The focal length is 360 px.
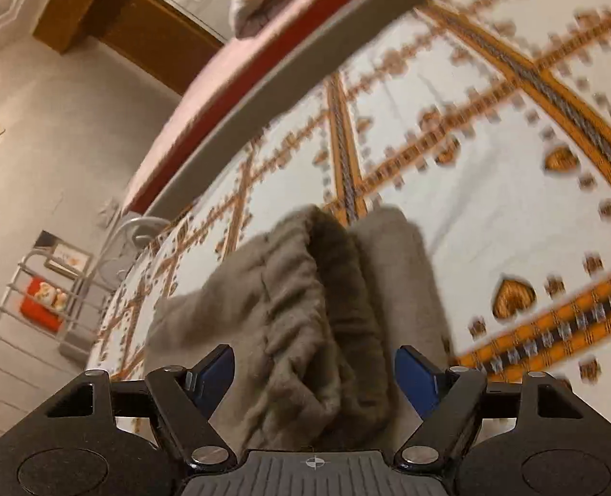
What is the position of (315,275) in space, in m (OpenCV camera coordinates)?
(0.005, 0.014, 0.187)

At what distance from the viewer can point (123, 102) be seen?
11.660ft

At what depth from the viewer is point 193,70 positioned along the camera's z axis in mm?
3885

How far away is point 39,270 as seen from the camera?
6.896 feet

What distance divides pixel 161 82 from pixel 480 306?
5065 mm

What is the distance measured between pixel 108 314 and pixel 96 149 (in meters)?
2.795

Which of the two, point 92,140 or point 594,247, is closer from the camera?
point 594,247

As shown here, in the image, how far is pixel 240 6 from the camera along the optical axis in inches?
41.49

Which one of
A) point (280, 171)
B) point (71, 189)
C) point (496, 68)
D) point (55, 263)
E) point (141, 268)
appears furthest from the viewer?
point (71, 189)

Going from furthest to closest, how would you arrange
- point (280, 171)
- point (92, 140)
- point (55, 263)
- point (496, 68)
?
point (92, 140) → point (55, 263) → point (280, 171) → point (496, 68)

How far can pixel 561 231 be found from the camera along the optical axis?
160 millimetres

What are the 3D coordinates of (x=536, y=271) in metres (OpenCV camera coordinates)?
(0.124, 0.012, 0.163)

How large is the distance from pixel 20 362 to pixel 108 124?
2595 millimetres

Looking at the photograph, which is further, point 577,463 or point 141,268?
point 141,268

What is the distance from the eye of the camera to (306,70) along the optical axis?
102.1 cm

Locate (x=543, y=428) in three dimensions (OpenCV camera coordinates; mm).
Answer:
(48, 36, 53)

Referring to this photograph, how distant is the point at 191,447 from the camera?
0.057 m

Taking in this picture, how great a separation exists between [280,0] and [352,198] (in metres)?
1.118

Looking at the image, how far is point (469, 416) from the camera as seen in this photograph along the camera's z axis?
0.066 metres

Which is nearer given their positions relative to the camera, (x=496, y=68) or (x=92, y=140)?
(x=496, y=68)

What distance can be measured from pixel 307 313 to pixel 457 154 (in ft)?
0.568

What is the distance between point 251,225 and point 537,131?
1.144 ft

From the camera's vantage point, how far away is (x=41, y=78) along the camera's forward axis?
2758mm
